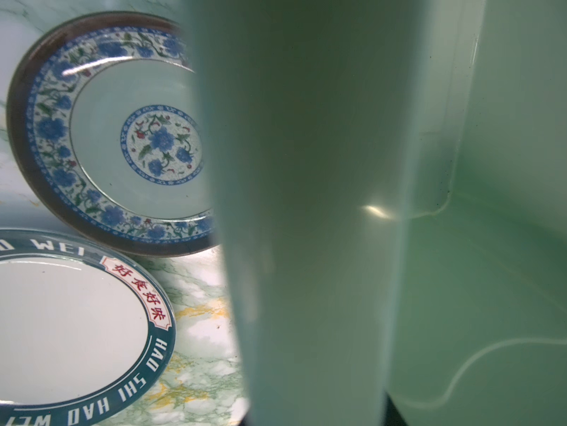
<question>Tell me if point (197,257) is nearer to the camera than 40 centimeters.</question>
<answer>yes</answer>
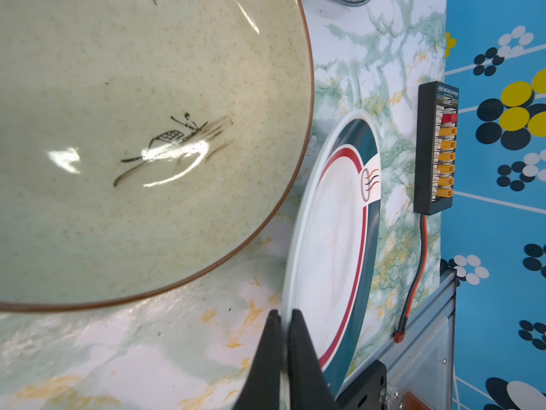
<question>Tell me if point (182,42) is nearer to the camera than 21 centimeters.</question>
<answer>yes</answer>
